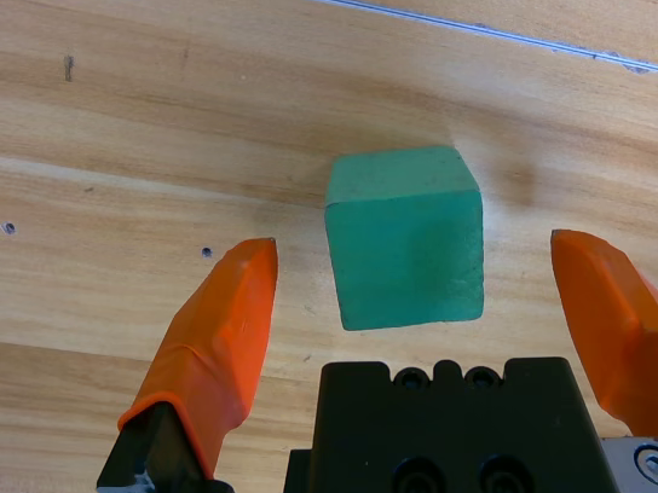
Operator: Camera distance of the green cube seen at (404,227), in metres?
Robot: The z-distance from the camera to the green cube seen at (404,227) is 0.12 metres.
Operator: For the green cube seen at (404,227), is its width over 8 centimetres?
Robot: nope
